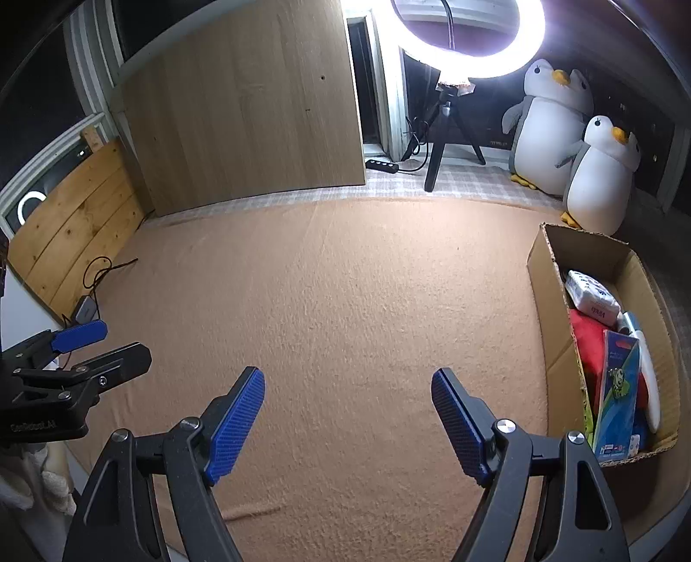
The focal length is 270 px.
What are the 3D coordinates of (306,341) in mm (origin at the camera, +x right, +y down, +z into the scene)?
(-42, 44, 276)

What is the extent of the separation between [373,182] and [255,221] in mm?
227

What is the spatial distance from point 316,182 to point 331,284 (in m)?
0.256

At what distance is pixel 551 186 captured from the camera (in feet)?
1.174

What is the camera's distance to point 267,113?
1.252 ft

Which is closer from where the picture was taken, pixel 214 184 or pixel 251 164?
pixel 251 164

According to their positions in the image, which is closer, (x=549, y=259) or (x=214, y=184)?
(x=549, y=259)

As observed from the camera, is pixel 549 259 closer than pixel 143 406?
Yes

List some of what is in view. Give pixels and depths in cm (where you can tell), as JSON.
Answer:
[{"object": "cardboard box", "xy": [541, 281], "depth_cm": 23.6}, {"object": "white bottle", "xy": [650, 381]}, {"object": "blue card pack", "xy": [615, 389]}, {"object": "tripod", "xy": [446, 114], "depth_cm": 34.7}, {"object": "white patterned pack", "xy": [589, 298]}, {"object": "wooden board", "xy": [242, 121], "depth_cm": 39.3}]

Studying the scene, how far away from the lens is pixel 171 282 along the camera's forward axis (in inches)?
14.97

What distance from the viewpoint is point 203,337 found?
11.82 inches

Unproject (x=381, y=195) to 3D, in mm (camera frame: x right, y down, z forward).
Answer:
(59, -178, 427)

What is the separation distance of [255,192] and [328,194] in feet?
0.547

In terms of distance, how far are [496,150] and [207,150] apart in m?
0.634

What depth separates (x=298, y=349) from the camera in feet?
0.890

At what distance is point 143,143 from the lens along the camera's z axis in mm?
425

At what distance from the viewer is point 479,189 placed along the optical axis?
0.408 metres

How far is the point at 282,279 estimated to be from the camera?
0.338 m
